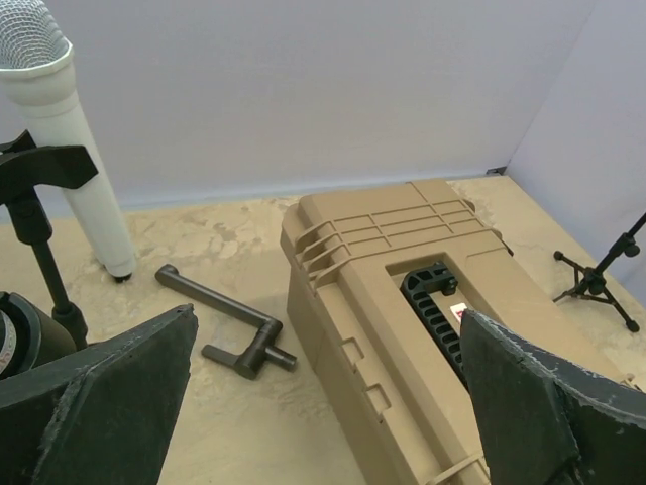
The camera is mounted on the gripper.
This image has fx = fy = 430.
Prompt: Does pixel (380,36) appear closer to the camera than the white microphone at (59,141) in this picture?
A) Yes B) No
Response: B

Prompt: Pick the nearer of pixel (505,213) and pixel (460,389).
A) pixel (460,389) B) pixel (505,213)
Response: A

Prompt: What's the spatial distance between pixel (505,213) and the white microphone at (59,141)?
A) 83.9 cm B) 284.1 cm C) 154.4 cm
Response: A

